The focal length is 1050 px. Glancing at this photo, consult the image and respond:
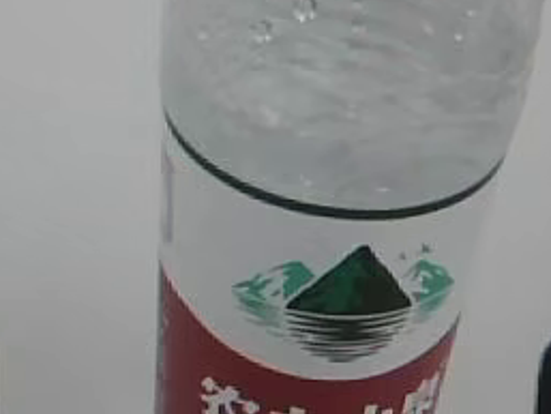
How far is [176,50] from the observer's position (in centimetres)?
17.5

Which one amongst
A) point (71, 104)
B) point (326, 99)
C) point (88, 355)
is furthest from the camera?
point (71, 104)

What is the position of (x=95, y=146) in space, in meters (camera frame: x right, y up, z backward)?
(-0.065, 0.022, -0.377)

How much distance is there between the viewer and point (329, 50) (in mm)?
157

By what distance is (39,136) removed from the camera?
37.9 centimetres

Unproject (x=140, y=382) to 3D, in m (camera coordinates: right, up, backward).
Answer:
(-0.038, -0.049, -0.299)

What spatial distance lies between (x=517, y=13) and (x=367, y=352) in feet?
1.034

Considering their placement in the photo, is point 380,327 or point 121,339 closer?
point 380,327

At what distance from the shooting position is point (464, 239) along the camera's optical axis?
0.610 ft

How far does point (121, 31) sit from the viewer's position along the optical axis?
17.19 inches

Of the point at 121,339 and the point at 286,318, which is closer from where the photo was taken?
the point at 286,318

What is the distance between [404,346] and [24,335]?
15.0cm

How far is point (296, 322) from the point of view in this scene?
7.36 inches

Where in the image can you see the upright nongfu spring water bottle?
(331, 198)

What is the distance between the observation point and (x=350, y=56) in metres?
0.158

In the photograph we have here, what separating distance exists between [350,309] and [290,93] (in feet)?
0.143

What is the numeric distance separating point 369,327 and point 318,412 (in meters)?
0.024

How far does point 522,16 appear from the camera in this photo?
0.470 metres
